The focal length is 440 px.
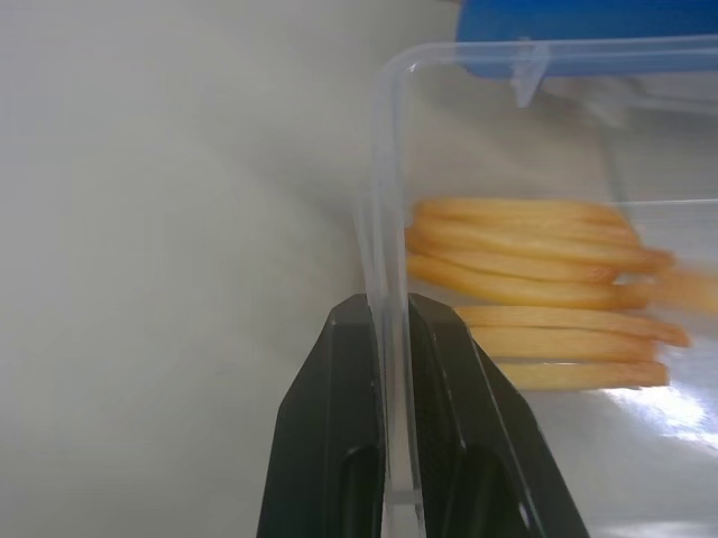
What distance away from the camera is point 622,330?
0.372 ft

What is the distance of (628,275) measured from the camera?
0.389 feet

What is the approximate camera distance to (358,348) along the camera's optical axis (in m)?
0.070

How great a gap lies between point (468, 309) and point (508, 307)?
1.1 centimetres

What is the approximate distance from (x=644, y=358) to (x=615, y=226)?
0.116ft

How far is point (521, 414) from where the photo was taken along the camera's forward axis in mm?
63

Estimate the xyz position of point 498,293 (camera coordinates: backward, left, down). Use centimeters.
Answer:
(-11.5, -3.6, 0.6)

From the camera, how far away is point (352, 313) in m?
0.079

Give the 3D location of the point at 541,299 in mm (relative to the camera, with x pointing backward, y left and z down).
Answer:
(-114, -47, 8)

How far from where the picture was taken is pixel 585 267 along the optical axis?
0.116 metres

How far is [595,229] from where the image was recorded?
117 mm

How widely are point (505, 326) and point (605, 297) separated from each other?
0.093 ft

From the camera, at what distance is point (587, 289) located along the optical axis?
0.115 metres

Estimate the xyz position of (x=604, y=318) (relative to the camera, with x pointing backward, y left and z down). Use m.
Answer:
(-0.113, -0.063, 0.013)

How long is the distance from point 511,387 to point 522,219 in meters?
0.065

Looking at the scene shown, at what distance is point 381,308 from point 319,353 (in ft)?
0.056

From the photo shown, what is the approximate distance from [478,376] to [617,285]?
2.88 inches

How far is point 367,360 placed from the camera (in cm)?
6.7
